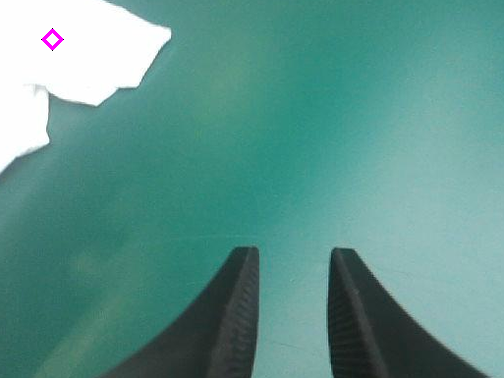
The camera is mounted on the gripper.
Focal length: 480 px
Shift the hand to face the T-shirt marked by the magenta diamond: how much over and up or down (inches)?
Left: 8.2 inches / up: 0.6 inches.

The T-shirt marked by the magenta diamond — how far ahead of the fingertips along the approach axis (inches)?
13.2 inches.

